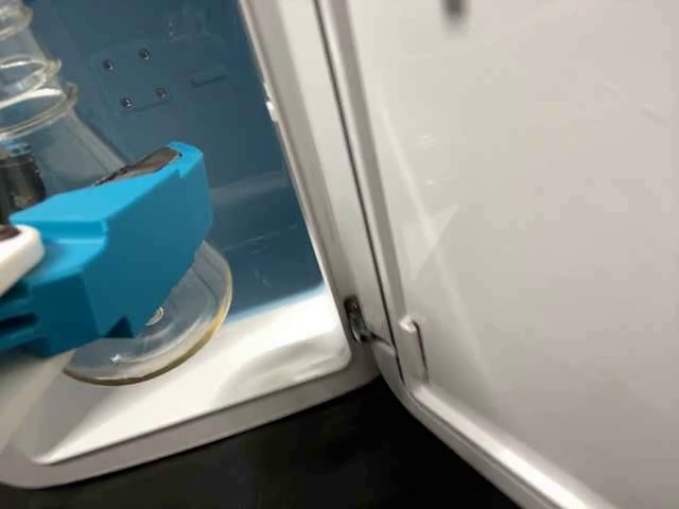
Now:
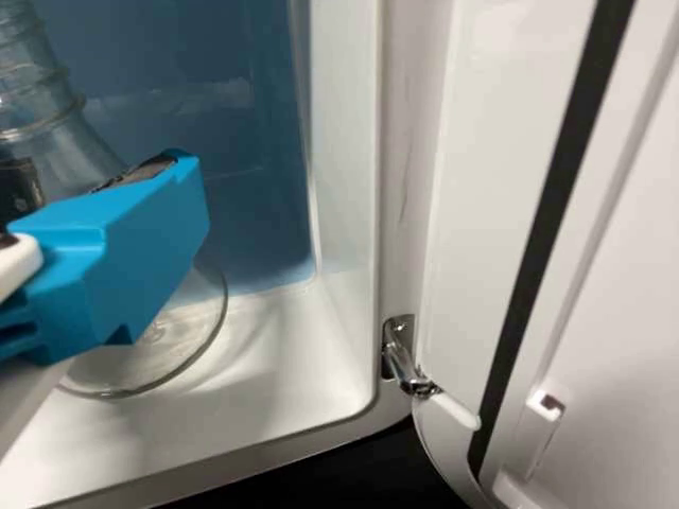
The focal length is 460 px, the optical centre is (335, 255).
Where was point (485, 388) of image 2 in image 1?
[387, 325]
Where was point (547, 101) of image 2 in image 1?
[351, 177]
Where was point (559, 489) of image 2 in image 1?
[438, 381]
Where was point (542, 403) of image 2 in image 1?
[408, 325]
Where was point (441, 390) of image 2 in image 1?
[380, 338]
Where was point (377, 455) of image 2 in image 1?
[366, 401]
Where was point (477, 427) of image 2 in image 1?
[395, 354]
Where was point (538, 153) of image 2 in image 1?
[357, 197]
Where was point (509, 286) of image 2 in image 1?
[373, 262]
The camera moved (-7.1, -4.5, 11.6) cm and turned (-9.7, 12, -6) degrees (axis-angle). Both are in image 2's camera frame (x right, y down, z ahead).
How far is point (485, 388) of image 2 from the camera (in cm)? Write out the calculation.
Match in image 1: (387, 325)
Lens distortion: small
Corrected for the turn = (387, 325) rotated by (9.7, -12, 6) degrees = (287, 246)
Disparity in x = 287 - 485 = -198 px
Pixels from centre = 287 - 335 = -48 px
Depth = (focal length × move right - pixels from centre × move ahead) / disparity = (460 × (-7.1) - (-48) × 11.6) / (-198) = (-3266 - (-556.8)) / (-198) = -2709.2 / (-198) = 13.7 cm
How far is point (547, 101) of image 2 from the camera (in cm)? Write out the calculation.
Match in image 1: (351, 177)
Lens distortion: small
Corrected for the turn = (351, 177) rotated by (9.7, -12, 6) degrees = (265, 89)
Disparity in x = 265 - 547 = -282 px
Pixels from centre = 265 - 335 = -70 px
Depth = (focal length × move right - pixels from centre × move ahead) / disparity = (460 × (-7.1) - (-70) × 11.6) / (-282) = (-3266 - (-812)) / (-282) = -2454 / (-282) = 8.7 cm
